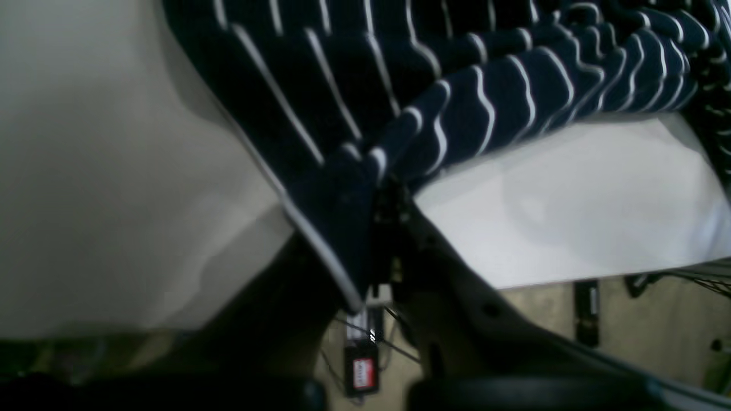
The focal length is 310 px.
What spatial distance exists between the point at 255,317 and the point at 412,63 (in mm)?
153

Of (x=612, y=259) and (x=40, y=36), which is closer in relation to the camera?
(x=40, y=36)

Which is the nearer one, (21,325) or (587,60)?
(21,325)

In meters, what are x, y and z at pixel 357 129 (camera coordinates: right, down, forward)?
(-0.007, -0.043, 0.167)

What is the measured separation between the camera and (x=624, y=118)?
10.51 inches

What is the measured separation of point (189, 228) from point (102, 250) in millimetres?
36

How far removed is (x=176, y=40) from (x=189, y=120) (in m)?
0.04

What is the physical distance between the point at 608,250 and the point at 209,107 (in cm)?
30.9

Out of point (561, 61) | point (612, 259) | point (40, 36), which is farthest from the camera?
point (612, 259)

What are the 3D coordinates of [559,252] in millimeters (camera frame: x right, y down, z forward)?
(145, 34, 239)

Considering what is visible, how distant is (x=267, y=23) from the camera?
0.15 m

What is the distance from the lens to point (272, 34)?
149 millimetres

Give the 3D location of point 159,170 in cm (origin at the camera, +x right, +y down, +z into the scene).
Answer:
(-10.0, -1.8, 14.4)

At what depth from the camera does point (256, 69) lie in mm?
145

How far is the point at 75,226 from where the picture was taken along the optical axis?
13.5 centimetres

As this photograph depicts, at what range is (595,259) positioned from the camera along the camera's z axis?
0.830 ft

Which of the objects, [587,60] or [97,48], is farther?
[587,60]

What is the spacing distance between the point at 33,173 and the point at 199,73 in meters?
0.08

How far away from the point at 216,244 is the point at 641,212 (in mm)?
339

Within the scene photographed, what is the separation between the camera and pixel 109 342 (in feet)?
0.46

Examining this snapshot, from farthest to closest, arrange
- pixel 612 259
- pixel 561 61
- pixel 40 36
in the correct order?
pixel 612 259, pixel 561 61, pixel 40 36

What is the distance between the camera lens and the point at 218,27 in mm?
142

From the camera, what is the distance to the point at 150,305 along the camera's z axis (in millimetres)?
147
